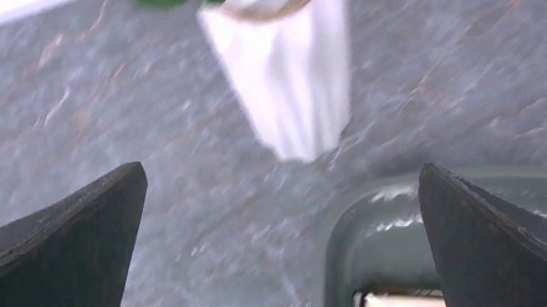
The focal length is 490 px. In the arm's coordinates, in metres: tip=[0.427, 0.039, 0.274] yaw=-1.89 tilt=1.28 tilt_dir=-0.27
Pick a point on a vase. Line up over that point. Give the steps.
Vase: at (277, 37)
Spot straight below the gripper: (323, 254)
Gap right in the picture ~ -0.010 m
Gap up in the picture ~ 0.083 m
Picture right, in the arm's axes = (cos(yaw), sin(yaw)) = (cos(-1.89), sin(-1.89)) = (-0.314, -0.949)
Picture up, in the arm's axes = (-sin(yaw), cos(yaw)) = (0.949, -0.314)
Move = gap right * picture right + gap up * picture up = -0.010 * (-0.314, -0.949) + 0.083 * (0.949, -0.314) = (0.082, -0.017) m
New position = tip + move = (0.427, 0.039) + (0.082, -0.017) = (0.509, 0.022) m
Distance to move = sqrt(0.082**2 + (-0.017)**2) = 0.084 m
Already lined up (within 0.02 m)? 0.084 >= 0.02, so no
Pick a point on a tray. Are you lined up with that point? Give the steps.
Tray: at (373, 249)
Spot straight below the gripper: (323, 254)
Gap right in the picture ~ 0.036 m
Gap up in the picture ~ 0.010 m
Picture right, in the arm's axes = (cos(yaw), sin(yaw)) = (cos(-1.89), sin(-1.89)) = (-0.314, -0.949)
Picture up, in the arm's axes = (-sin(yaw), cos(yaw)) = (0.949, -0.314)
Move = gap right * picture right + gap up * picture up = 0.036 * (-0.314, -0.949) + 0.010 * (0.949, -0.314) = (-0.002, -0.037) m
New position = tip + move = (0.427, 0.039) + (-0.002, -0.037) = (0.425, 0.002) m
Distance to move = sqrt((-0.002)**2 + (-0.037)**2) = 0.037 m
Lined up (within 0.02 m)? 0.037 >= 0.02, so no
